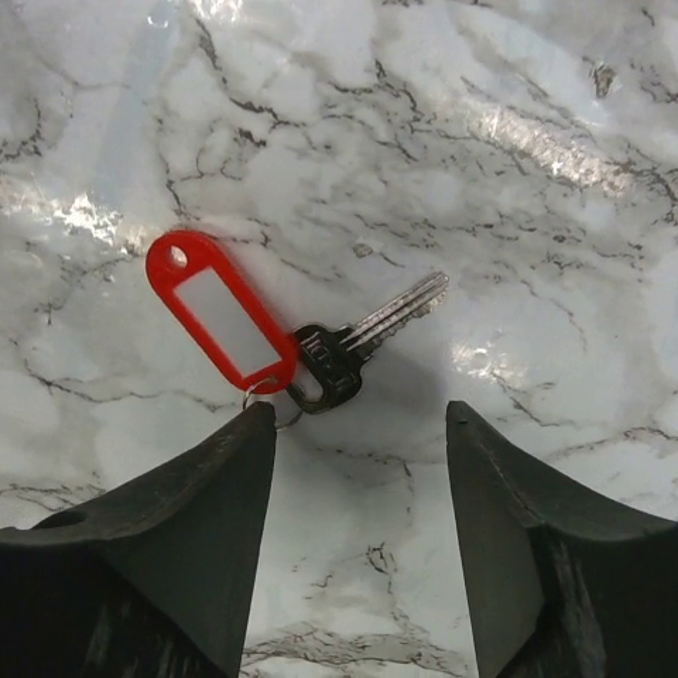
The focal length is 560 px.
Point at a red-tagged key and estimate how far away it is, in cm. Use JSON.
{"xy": [194, 276], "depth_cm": 13.9}
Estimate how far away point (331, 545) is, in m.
0.177
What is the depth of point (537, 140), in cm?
13.4
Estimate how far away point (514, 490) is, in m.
0.085
